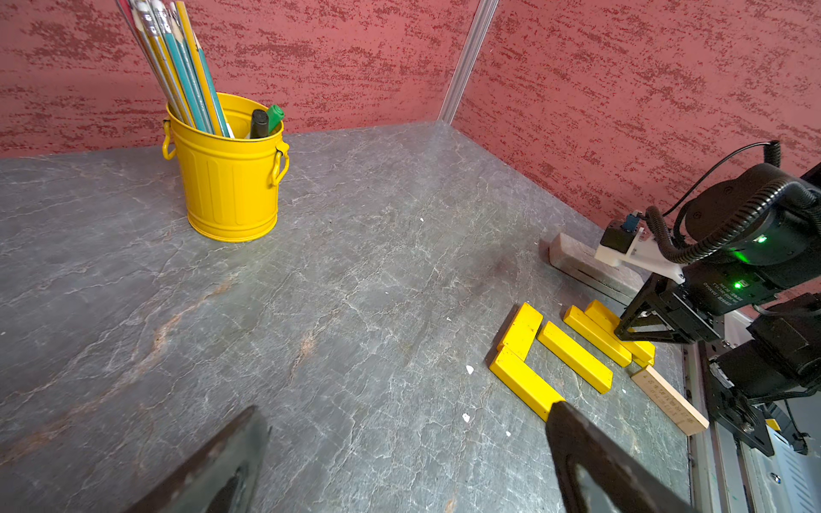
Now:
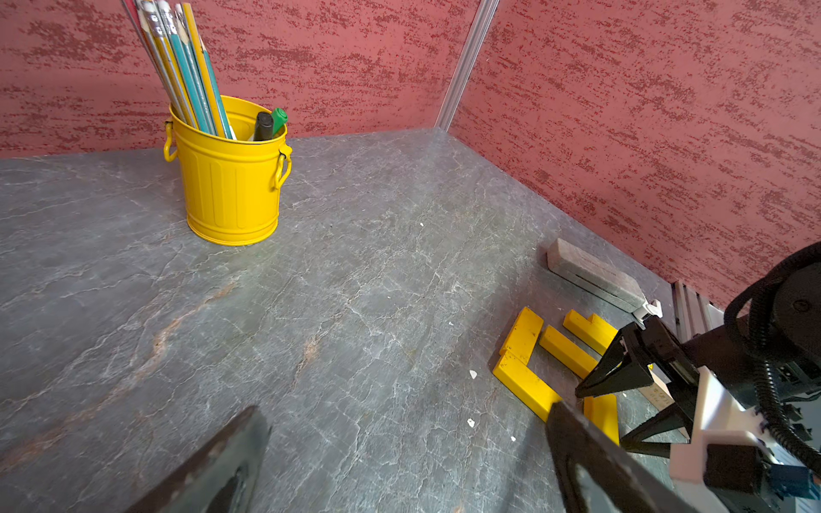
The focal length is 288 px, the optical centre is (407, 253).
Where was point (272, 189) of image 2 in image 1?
[270, 186]
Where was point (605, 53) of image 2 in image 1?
[612, 41]
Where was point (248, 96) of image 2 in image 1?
[248, 92]
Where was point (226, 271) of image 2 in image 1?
[226, 267]
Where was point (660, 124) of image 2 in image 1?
[668, 115]
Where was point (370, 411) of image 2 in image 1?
[365, 405]
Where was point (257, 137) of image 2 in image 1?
[253, 135]
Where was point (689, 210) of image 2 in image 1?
hidden
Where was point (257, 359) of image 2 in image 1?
[254, 354]
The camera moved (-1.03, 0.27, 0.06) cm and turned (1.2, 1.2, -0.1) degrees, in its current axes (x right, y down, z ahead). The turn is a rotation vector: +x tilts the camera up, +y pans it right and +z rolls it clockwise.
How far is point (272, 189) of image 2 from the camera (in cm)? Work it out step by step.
In image 1: (270, 186)
Lens distortion: small
Without the rotation = (270, 186) rotated by (-1.2, -1.2, 0.1) degrees = (263, 191)
Shift in x = 263 - 272 = -9 px, too small to triangulate
Depth by eye: about 30.7 cm
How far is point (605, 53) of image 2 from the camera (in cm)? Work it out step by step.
In image 1: (612, 41)
Lens distortion: small, but non-square pixels can throw off triangulation
Depth by eye: about 64.8 cm
